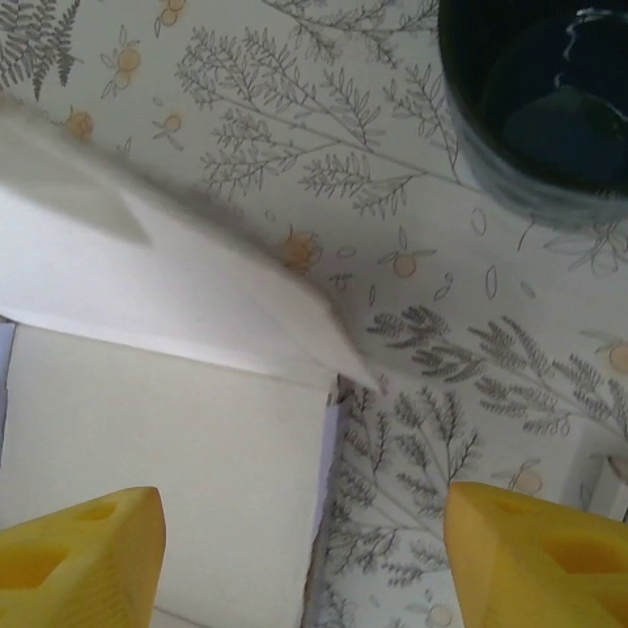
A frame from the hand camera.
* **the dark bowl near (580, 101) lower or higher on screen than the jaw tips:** higher
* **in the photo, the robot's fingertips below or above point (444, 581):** above
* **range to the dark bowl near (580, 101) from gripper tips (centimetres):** 18.2
